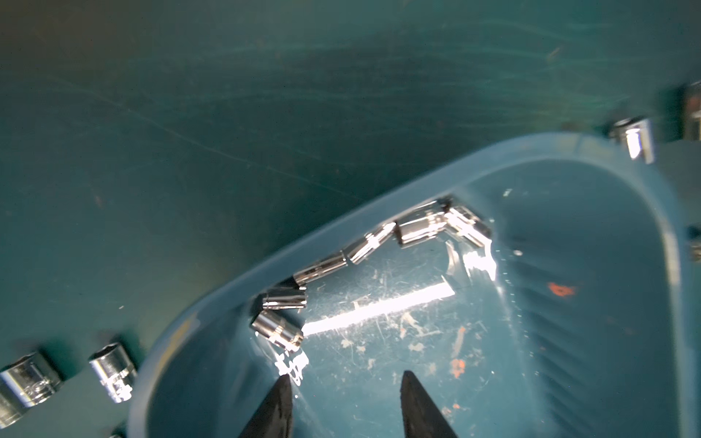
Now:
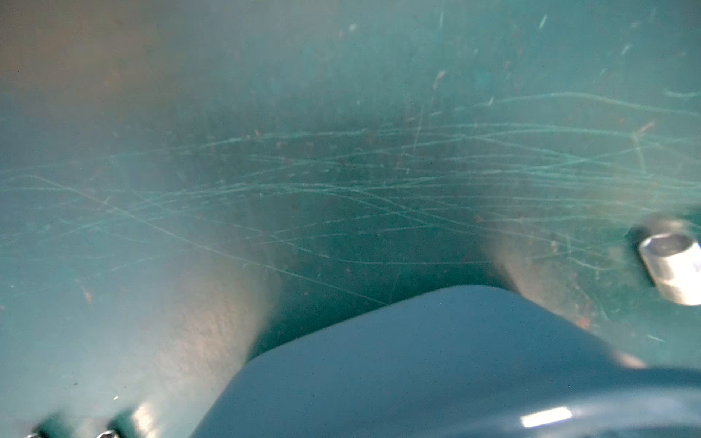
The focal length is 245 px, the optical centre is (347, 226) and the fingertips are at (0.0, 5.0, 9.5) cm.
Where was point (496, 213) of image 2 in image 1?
[453, 119]
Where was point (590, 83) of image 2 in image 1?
[513, 15]
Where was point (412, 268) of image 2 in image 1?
[389, 169]
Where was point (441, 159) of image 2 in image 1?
[409, 72]
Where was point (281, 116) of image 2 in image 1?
[279, 32]
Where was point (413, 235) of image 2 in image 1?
[390, 139]
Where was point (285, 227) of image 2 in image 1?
[283, 130]
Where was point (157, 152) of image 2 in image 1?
[171, 59]
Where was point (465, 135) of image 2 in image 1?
[426, 53]
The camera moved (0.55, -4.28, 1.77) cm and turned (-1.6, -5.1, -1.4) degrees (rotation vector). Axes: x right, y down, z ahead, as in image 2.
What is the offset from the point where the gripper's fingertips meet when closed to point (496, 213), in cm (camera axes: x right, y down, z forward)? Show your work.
Same point in image 1: (453, 119)
Lens distortion: small
Corrected for the turn = (453, 119) rotated by (1.6, 5.1, 1.4) degrees = (484, 109)
Shift in y = 109 - 213 = -104 px
Pixels from centre = 109 - 226 = -117 px
Depth = (focal length * move down - pixels from centre * move ahead) / shift = (245 * (-4.28) - (-117) * 1.77) / (-104) = (-1048.6 - (-207.09)) / (-104) = -841.51 / (-104) = 8.1 cm
Right of the camera = (x - centre x) * depth / focal length = (496 - 347) * 8.1 / 245 = 4.9 cm
Down from the camera = (y - centre y) * depth / focal length = (213 - 226) * 8.1 / 245 = -0.4 cm
Offset = (right, down, depth) - fingertips = (4.9, -0.4, 8.1) - (0.0, 5.0, 9.5) = (4.9, -5.4, -1.4) cm
Would closing now pinch that exact spot? no
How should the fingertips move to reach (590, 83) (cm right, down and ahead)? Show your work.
Same point in image 1: (513, 15)
Lens distortion: small, but non-square pixels can throw off triangulation
Depth ~ 7.6 cm
Right of the camera ~ 7.5 cm
Down from the camera ~ -4.2 cm
Offset = (right, down, depth) - fingertips = (7.5, -4.2, 7.6) - (0.0, 5.0, 9.5) = (7.5, -9.2, -1.9) cm
Would closing now pinch that exact spot? no
